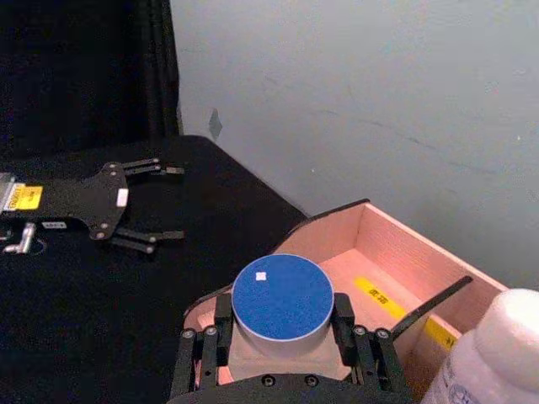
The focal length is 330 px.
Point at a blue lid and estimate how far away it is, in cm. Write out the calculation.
Pixel: (281, 292)
Opposite edges: (233, 301), (332, 293)
Apparent size = √((332 - 233)² + (301 - 293)²) = 99 px
Actual size ≈ 4.4 cm
Distance = focal length × actual size / apparent size = 330 × 4.4 / 99 = 14.7 cm
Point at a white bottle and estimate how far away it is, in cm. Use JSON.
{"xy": [491, 368], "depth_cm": 14.2}
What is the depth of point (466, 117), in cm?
29.8
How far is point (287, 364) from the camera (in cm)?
14.1
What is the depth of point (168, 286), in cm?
39.4
